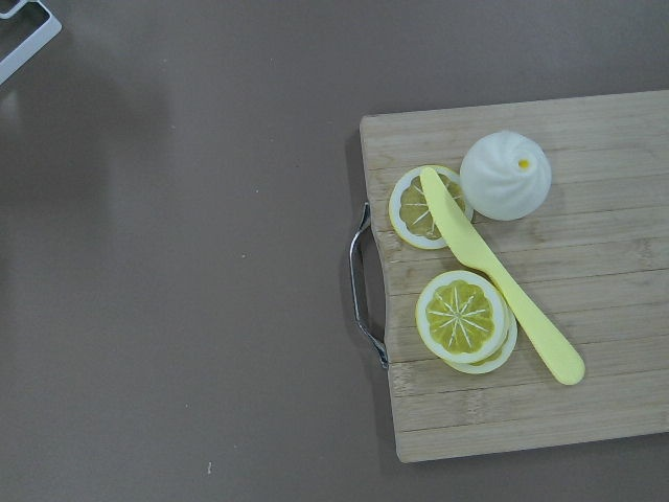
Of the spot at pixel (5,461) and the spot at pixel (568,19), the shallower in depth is the spot at pixel (5,461).
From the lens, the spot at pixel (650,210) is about 0.343 m away.
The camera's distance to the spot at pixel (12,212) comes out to 0.344 m.
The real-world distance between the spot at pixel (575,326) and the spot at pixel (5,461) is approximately 0.393 m.
